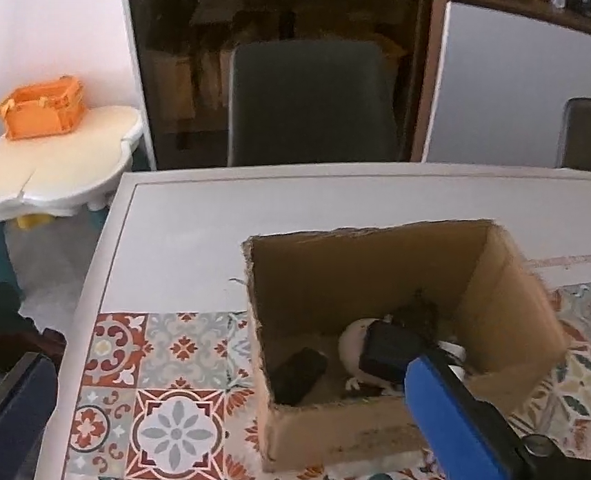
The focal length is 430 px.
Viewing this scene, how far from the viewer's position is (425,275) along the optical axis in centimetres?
39.1

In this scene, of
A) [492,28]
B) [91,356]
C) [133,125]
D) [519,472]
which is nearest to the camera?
[519,472]

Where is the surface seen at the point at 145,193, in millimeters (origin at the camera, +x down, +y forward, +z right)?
(-72, 621, -230)

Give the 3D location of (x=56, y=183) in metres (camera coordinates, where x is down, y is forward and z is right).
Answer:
(-0.163, 1.055, -0.671)

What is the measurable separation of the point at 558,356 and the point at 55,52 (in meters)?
1.645

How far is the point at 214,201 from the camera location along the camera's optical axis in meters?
0.614

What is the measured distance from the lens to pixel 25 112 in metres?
1.179

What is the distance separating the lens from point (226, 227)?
570 mm

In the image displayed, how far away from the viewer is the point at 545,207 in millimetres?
643

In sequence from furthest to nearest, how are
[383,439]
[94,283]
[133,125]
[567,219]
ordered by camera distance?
1. [133,125]
2. [567,219]
3. [94,283]
4. [383,439]

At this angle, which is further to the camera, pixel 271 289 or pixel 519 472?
pixel 271 289

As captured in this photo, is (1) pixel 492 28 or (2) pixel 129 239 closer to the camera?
(2) pixel 129 239

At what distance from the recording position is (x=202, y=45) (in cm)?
113.4

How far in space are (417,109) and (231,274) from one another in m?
0.962

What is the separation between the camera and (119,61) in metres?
1.332

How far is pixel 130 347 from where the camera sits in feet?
1.374

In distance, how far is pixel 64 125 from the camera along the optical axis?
1.245 metres

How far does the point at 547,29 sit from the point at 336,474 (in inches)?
48.22

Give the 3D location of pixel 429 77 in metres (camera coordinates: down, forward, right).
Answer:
(-0.457, 1.114, 0.395)

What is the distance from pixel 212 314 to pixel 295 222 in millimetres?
188

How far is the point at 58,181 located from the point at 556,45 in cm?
151.1

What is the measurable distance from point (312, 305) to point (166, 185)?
0.361m

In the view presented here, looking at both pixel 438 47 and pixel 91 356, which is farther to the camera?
pixel 438 47
